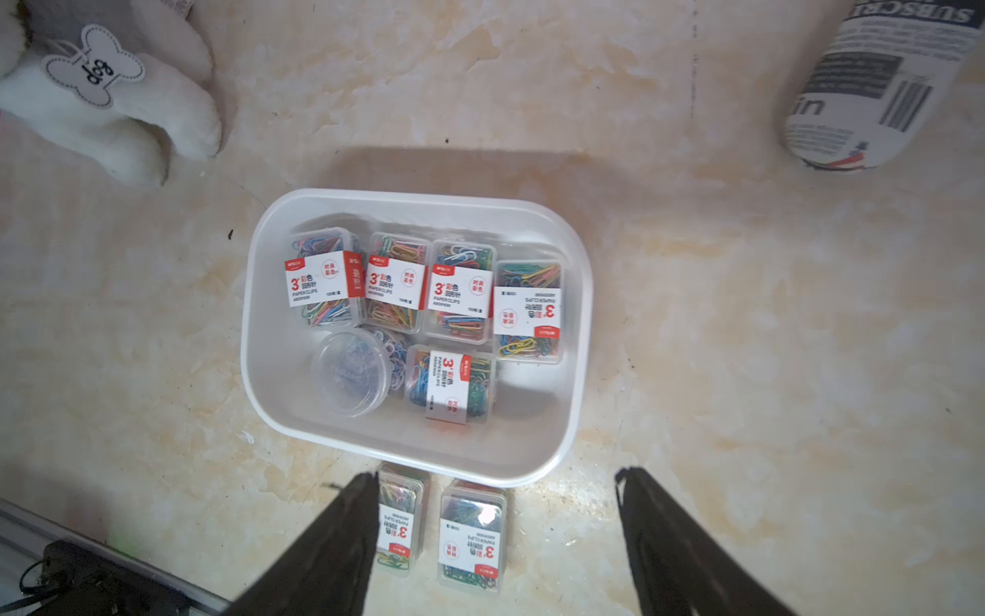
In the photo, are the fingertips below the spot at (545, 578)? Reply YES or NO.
NO

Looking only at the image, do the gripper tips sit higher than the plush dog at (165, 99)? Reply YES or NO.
NO

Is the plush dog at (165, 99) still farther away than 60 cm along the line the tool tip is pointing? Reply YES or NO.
NO

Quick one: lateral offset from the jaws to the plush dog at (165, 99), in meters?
0.283 to the left

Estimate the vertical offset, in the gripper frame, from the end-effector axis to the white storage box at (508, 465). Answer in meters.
0.097 down

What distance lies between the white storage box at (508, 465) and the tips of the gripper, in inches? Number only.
5.3

